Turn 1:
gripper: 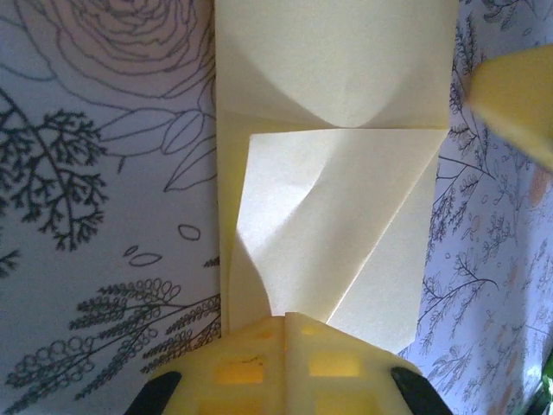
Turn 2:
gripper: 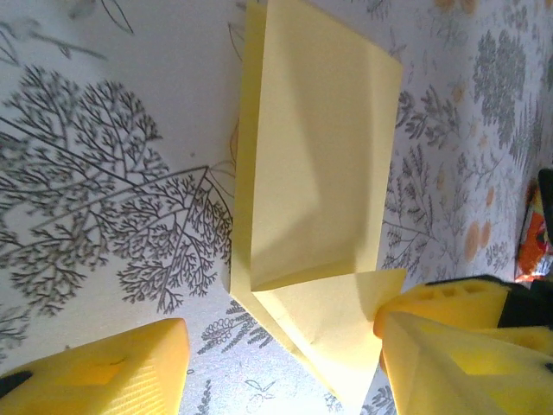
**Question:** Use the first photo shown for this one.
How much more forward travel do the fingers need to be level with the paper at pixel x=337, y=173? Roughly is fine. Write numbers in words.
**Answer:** Two centimetres

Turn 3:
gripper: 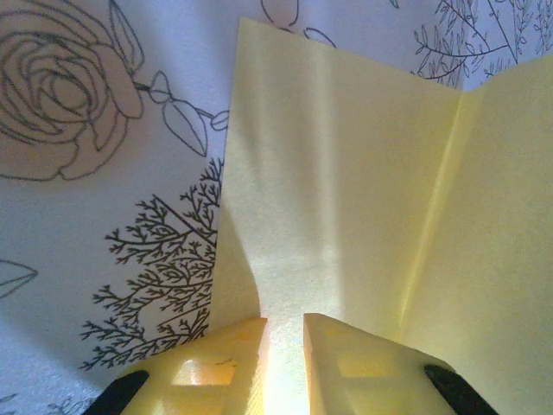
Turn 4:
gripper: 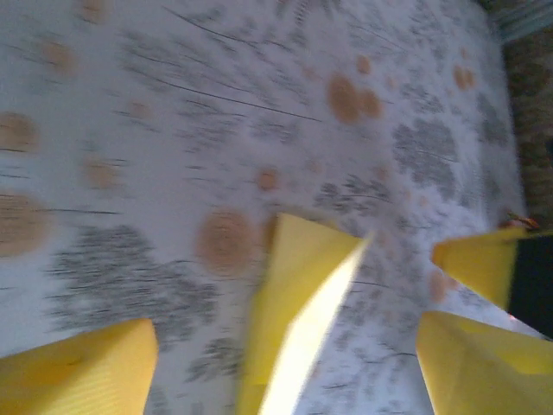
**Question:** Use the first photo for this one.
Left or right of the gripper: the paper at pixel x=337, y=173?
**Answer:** Right

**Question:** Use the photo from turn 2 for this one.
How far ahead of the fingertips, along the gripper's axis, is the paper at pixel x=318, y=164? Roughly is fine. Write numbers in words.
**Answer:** Seven centimetres

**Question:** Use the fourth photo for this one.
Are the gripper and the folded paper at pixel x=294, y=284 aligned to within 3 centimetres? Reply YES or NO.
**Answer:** NO

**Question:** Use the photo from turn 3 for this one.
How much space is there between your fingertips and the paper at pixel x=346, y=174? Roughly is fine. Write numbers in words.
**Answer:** Five centimetres

